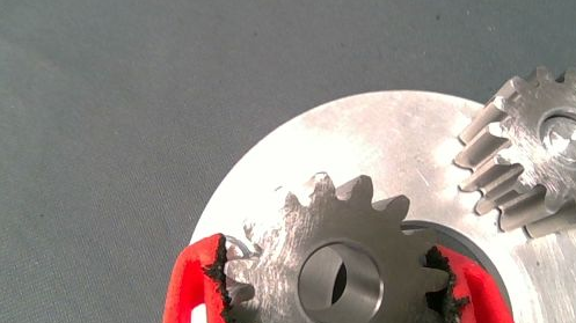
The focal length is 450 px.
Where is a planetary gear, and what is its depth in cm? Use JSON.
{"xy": [551, 153], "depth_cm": 10.3}
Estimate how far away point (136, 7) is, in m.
0.155
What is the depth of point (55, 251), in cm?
12.9
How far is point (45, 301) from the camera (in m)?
0.125
